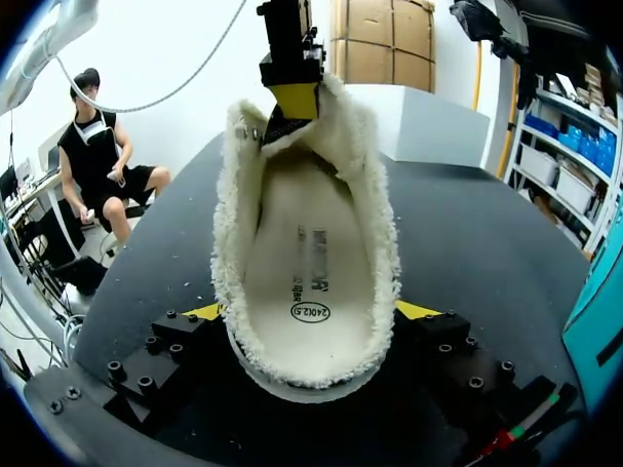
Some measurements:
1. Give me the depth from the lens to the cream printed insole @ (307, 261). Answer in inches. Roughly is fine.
5 in
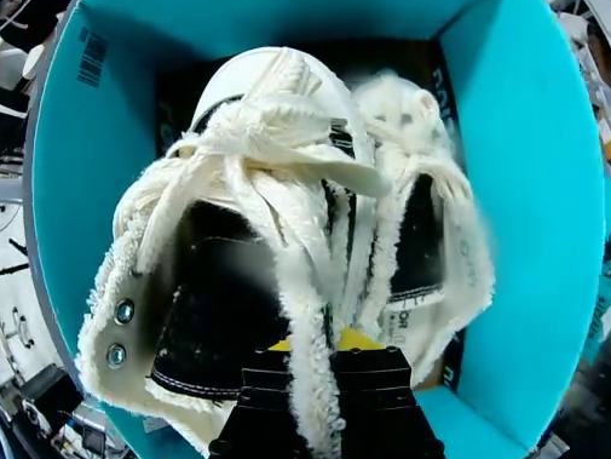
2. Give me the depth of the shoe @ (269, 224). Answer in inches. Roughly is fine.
3 in
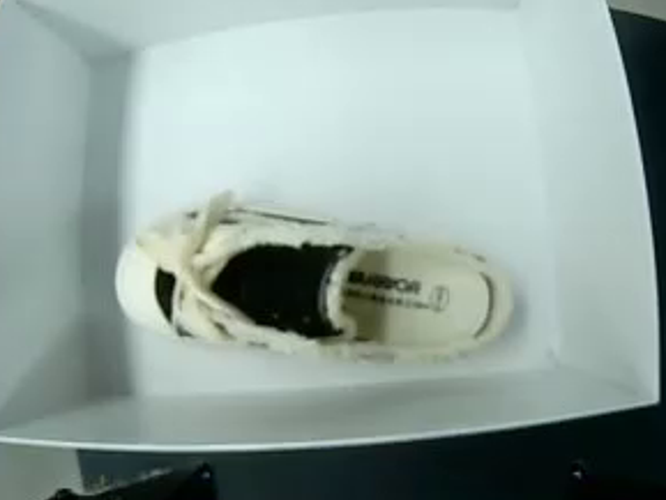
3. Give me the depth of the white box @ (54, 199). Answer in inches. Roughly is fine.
13 in
